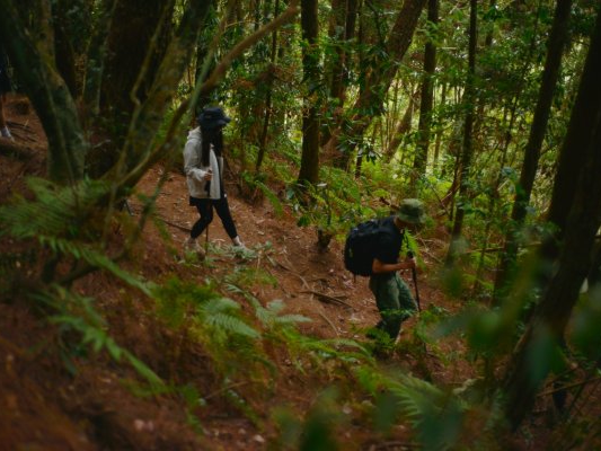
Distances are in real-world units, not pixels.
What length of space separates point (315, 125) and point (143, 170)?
19.1ft

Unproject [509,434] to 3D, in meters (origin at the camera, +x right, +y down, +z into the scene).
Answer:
(1.42, 1.42, 3.82)

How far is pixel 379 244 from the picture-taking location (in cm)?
627

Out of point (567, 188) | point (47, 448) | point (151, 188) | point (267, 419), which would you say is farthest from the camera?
point (151, 188)

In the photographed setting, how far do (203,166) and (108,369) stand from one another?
3.88m

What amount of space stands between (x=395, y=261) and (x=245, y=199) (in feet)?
15.4

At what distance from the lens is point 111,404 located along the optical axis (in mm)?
3112

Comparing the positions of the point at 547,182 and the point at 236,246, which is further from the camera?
the point at 547,182

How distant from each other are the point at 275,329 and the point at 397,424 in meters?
1.41

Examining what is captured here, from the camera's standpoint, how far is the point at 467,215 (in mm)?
9958

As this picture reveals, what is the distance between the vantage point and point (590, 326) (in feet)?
6.43

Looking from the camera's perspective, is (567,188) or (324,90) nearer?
(567,188)

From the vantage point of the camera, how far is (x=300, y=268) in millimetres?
9221

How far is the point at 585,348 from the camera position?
1.99 meters

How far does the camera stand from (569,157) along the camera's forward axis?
16.3 ft

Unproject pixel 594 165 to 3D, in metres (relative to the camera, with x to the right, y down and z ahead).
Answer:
(1.80, -0.37, 3.41)

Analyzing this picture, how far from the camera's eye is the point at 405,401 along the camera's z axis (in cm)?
389

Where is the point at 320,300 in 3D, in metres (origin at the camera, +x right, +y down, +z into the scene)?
(0.31, 1.13, 8.49)

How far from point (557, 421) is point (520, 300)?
163 inches

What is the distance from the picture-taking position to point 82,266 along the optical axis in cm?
327

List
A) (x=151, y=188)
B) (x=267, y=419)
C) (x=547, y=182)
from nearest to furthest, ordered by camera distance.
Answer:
(x=267, y=419) → (x=151, y=188) → (x=547, y=182)

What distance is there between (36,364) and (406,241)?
607cm
